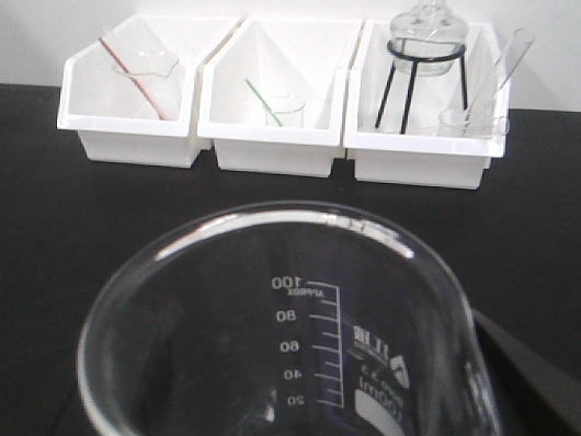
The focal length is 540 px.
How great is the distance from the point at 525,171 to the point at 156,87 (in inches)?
17.66

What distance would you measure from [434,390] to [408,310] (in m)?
0.02

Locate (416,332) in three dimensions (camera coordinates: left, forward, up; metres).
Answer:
(-0.025, 0.111, -0.023)

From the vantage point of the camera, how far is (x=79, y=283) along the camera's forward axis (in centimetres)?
47.6

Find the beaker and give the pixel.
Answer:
(377,322)

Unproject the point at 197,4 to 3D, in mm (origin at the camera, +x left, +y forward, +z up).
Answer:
(126, 732, 290)

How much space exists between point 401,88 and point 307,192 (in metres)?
0.18

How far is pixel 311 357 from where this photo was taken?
135 millimetres

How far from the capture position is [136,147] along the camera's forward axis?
0.62m

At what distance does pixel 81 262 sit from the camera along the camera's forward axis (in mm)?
497

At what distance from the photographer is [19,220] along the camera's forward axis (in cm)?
55.4

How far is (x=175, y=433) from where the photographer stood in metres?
0.11

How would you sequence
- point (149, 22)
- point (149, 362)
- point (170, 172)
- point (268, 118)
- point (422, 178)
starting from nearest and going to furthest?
point (149, 362) < point (422, 178) < point (170, 172) < point (268, 118) < point (149, 22)

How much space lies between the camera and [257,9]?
0.72 m

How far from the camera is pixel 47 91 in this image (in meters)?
0.82

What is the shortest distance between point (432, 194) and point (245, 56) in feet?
0.97

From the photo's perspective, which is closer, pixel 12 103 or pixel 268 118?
pixel 268 118

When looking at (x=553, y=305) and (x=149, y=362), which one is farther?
(x=553, y=305)
